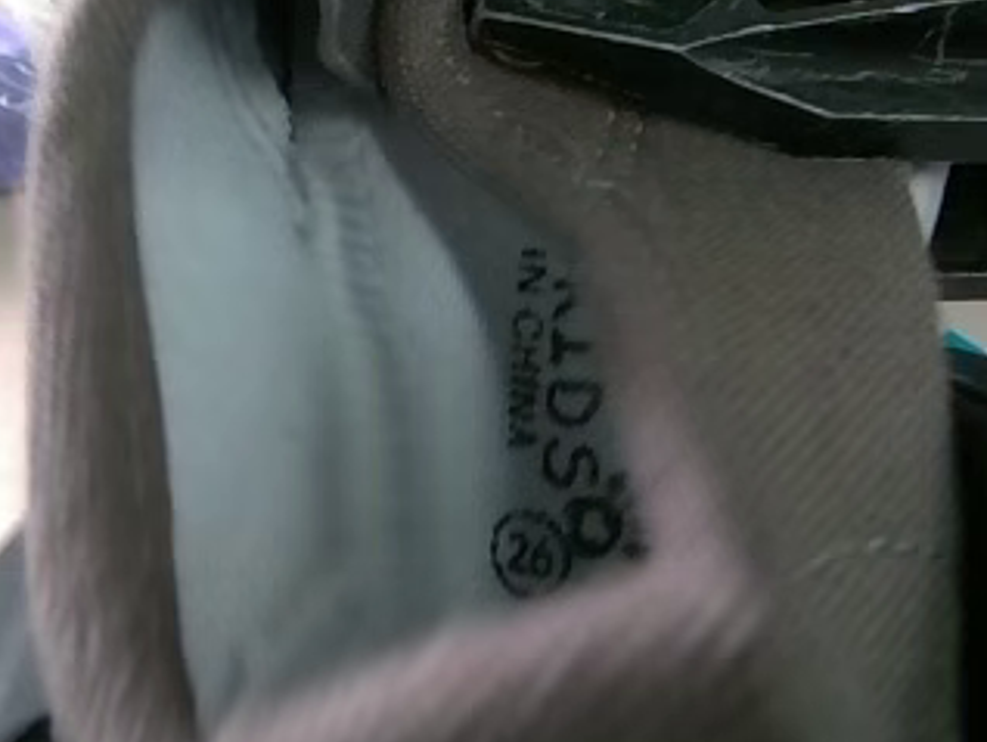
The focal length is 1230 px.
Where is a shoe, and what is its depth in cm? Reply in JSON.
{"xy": [495, 510], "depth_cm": 8.2}
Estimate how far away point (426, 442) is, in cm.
8.3
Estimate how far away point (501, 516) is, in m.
0.082
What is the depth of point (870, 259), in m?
0.077
